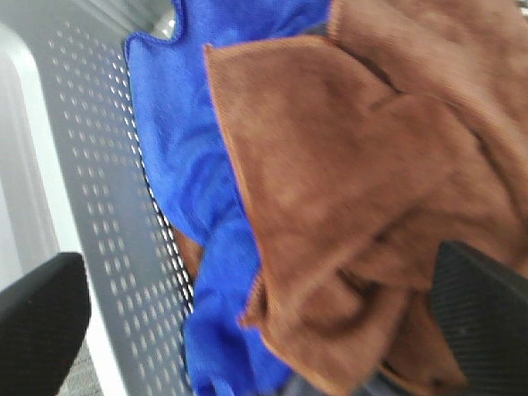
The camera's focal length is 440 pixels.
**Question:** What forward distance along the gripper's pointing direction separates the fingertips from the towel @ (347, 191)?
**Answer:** 13.1 cm

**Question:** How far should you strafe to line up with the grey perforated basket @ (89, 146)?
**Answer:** Left by 9.2 cm

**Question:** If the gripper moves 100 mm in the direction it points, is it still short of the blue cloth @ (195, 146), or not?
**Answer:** Yes

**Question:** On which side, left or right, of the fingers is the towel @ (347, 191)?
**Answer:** Right

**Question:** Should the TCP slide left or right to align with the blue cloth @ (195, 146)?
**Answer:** Left

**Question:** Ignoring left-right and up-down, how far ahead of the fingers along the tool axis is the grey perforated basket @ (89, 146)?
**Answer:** 13.6 cm

